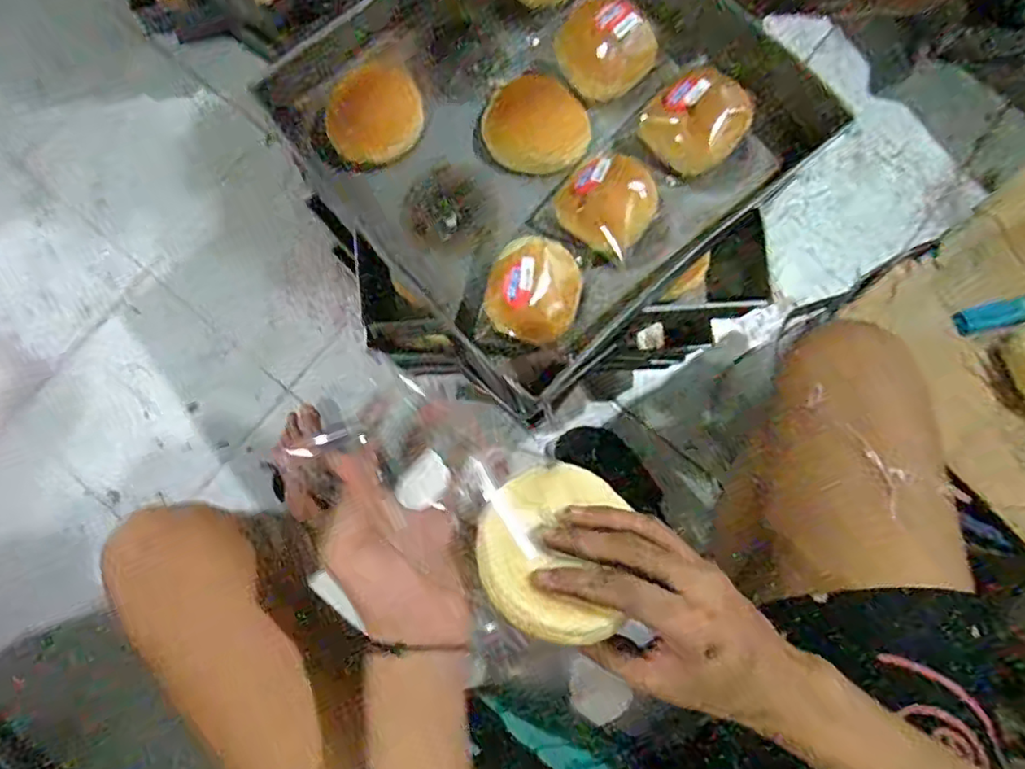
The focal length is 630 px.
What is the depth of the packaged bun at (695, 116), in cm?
62.9
